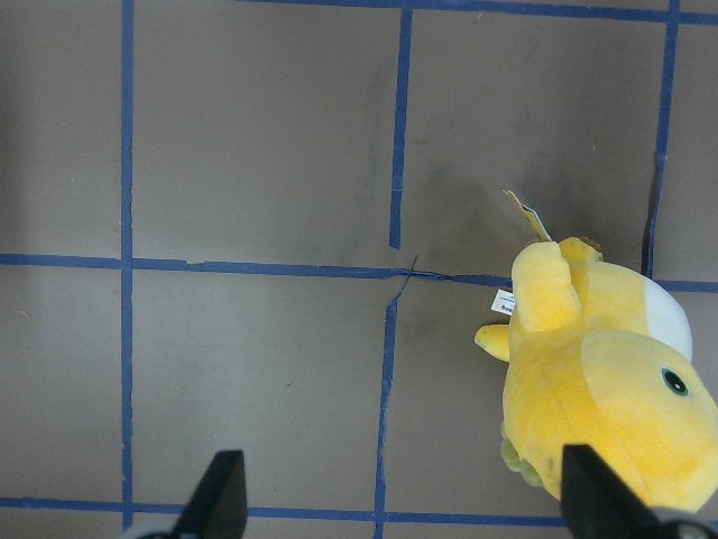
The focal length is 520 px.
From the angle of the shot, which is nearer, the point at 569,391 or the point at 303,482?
the point at 569,391

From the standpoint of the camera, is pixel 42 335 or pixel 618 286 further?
pixel 42 335

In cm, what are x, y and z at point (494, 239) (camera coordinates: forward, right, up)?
(46.9, 12.0, 2.8)

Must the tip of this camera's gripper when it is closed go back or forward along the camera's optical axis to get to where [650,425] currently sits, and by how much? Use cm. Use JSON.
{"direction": "forward", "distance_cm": 10.5}

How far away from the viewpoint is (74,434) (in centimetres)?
48.5

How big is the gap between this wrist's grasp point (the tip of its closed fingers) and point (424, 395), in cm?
33.2

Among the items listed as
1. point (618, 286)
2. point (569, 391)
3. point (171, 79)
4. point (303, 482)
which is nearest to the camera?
point (569, 391)

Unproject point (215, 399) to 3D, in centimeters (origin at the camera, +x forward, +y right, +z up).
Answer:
(48.2, -13.4, -11.8)

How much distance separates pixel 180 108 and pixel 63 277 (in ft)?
0.610

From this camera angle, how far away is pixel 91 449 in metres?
0.487

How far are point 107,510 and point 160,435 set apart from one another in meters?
0.093

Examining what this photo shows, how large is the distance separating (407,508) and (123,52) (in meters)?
0.486

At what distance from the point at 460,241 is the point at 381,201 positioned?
3.13 inches

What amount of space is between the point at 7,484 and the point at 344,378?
13.26 inches

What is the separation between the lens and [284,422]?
485 mm

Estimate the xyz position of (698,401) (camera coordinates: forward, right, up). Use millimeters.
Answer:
(273, 178, -68)

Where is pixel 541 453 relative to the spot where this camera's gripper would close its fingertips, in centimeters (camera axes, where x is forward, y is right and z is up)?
(13.0, 8.9, -4.4)

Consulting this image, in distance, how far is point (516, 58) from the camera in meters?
0.453

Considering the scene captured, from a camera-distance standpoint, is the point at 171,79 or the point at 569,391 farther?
the point at 171,79

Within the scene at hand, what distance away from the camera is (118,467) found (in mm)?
489

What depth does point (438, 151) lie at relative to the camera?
18.12 inches

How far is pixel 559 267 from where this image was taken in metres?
0.343

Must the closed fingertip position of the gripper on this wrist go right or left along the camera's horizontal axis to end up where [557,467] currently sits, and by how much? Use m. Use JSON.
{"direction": "right", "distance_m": 0.094}

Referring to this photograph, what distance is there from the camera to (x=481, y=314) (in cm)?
47.6

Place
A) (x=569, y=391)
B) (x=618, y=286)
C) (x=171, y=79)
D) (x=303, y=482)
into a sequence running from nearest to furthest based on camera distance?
(x=569, y=391)
(x=618, y=286)
(x=171, y=79)
(x=303, y=482)

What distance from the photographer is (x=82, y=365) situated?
479mm

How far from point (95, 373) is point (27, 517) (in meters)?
0.160
